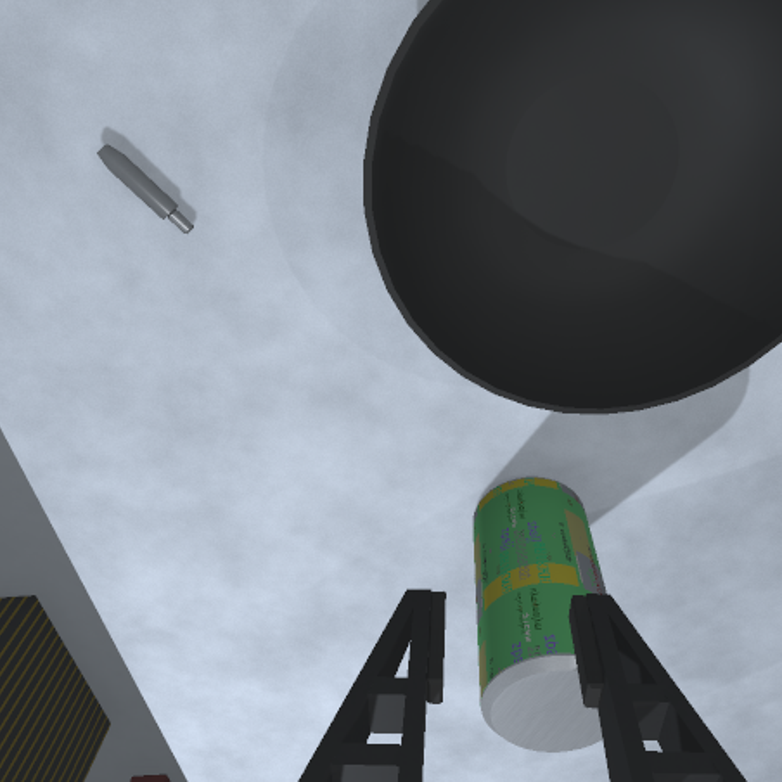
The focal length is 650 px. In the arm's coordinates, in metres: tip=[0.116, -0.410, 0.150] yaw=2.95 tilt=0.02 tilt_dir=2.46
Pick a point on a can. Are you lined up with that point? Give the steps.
Can: at (532, 613)
Where the gripper would land: (471, 222)
Error right in the image ~ 0.029 m
Error up in the image ~ -0.149 m
Image right, in the arm's axes = (cos(yaw), sin(yaw)) = (cos(2.95), sin(2.95)) = (-0.982, 0.190)
Image up, in the arm's axes = (-sin(yaw), cos(yaw)) = (-0.190, -0.982)
Move = error right * image right + error up * image up = 0.029 * (-0.982, 0.190) + (-0.149) * (-0.190, -0.982) = (0.000, 0.152) m
Target = tip + move = (0.116, -0.410) + (0.000, 0.152) = (0.116, -0.258) m
Length of the move = sqrt(0.000**2 + 0.152**2) = 0.152 m
Lined up (within 0.02 m)? 0.152 >= 0.02, so no
